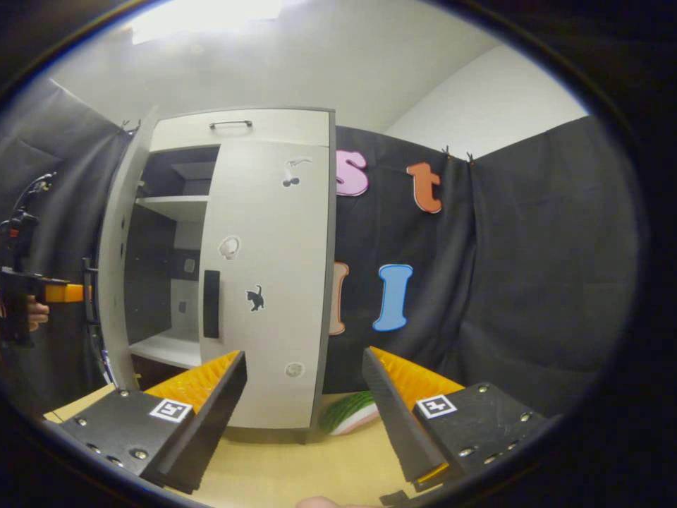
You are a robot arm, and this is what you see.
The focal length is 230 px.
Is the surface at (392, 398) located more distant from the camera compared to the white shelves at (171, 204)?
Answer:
nope
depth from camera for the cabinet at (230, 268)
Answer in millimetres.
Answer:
Along the camera's viewing axis, the cabinet at (230, 268) is 408 millimetres out.
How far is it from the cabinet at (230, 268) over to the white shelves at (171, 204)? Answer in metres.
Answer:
The cabinet at (230, 268) and the white shelves at (171, 204) sit about 0.275 metres from each other.
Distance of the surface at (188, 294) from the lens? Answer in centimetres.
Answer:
Relative to the camera, the surface at (188, 294) sits at a depth of 64.8 centimetres.
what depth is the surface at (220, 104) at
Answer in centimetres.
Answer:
The distance between the lens and the surface at (220, 104) is 148.5 centimetres.
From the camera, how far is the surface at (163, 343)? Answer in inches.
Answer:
Seen from the camera, the surface at (163, 343) lies at a depth of 18.3 inches.
